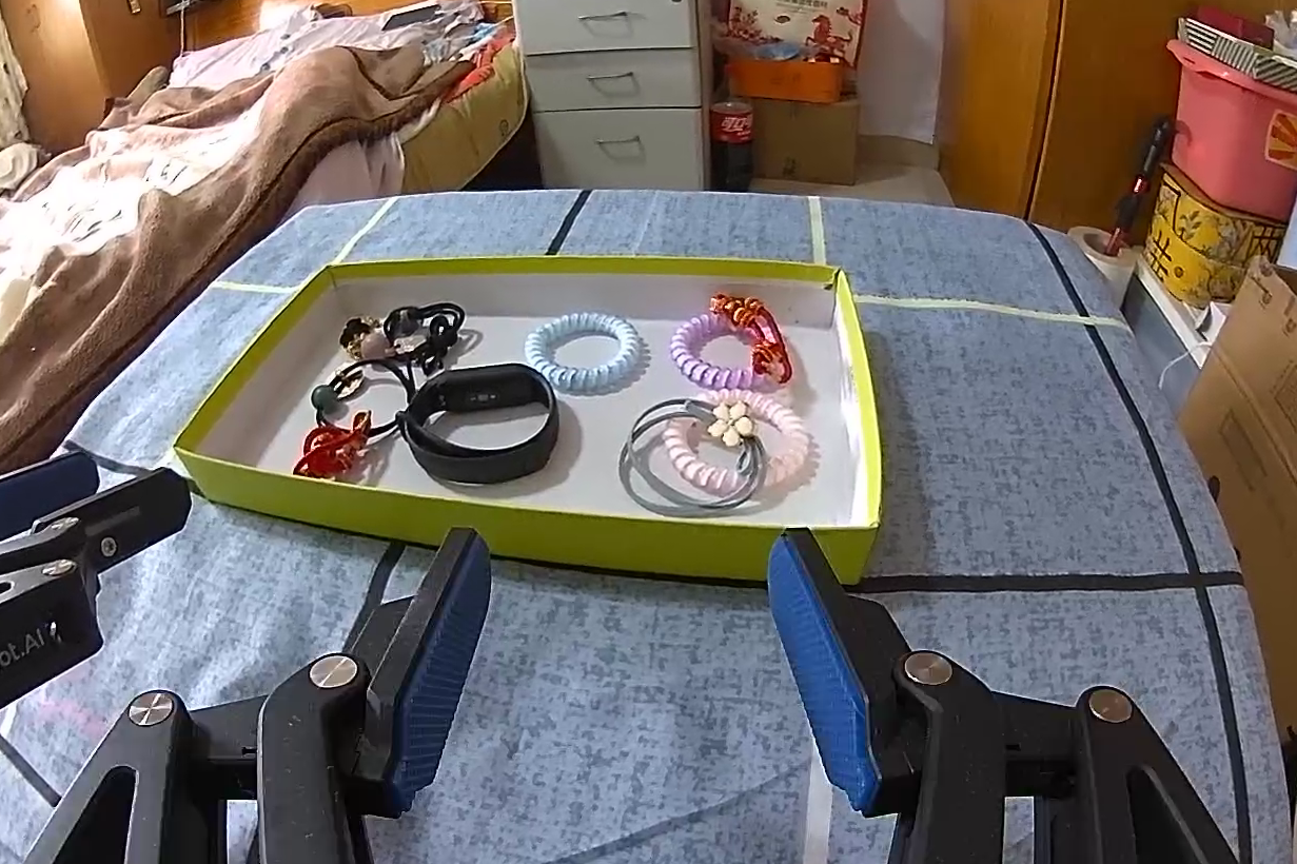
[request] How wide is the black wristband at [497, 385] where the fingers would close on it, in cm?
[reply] I'd put it at 6.4cm.
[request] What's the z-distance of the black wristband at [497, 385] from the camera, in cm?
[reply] The camera is 26.8cm from the black wristband at [497, 385].
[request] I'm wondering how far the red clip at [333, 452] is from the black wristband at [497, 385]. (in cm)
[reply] Around 7.5cm.
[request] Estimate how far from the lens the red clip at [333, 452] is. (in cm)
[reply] I'd estimate 24.5cm.
